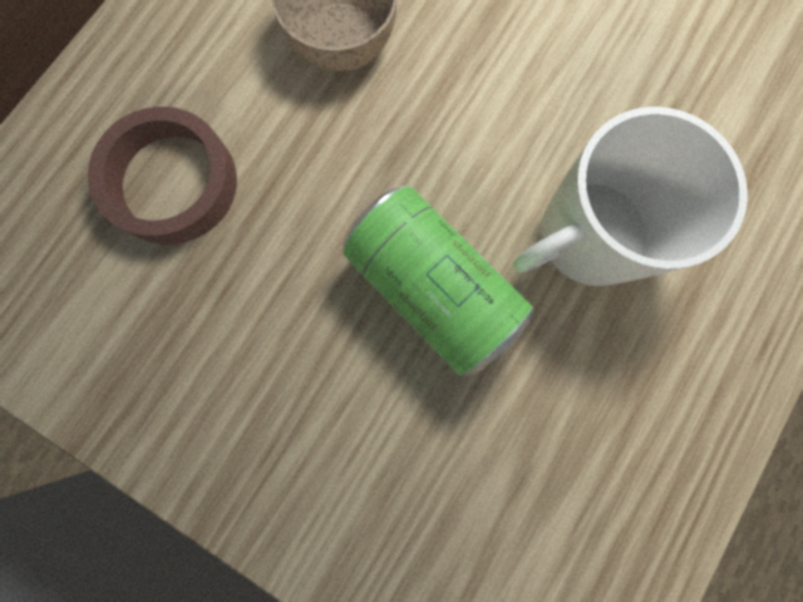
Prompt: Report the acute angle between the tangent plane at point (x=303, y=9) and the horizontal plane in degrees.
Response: About 55°

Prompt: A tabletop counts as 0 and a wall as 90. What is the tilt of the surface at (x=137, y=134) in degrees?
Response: About 90°

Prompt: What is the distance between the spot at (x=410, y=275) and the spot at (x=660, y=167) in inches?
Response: About 7 in

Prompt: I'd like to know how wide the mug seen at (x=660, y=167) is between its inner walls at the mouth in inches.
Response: About 4 in

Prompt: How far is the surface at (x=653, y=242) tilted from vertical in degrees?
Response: About 6°

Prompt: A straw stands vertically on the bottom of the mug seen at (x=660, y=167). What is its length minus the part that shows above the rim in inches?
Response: About 3 in

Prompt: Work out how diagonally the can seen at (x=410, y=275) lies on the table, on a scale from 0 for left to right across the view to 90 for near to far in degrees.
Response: About 46°

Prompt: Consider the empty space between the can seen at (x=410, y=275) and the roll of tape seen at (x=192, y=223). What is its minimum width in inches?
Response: About 4 in

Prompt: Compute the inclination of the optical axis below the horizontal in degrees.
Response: About 81°

